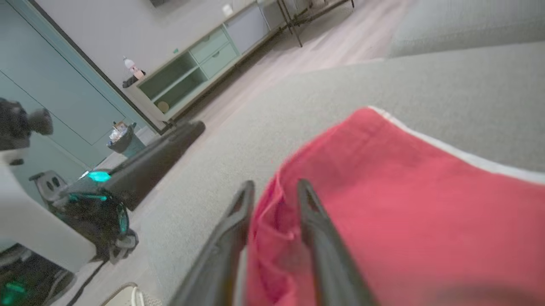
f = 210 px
Input: Which one's further back, the spot at pixel (273, 140) or the spot at pixel (74, 25)?
Output: the spot at pixel (74, 25)
Input: From where this photo was taken, how far away is the spot at pixel (314, 52)? In cm, please.
Output: 166 centimetres
Input: In terms of depth, which comes first from the camera: the spot at pixel (118, 30) or the spot at pixel (217, 19)?
Output: the spot at pixel (118, 30)
Input: So how far is the spot at pixel (74, 25) from the spot at pixel (217, 19)? In cm, please.
Output: 127 centimetres
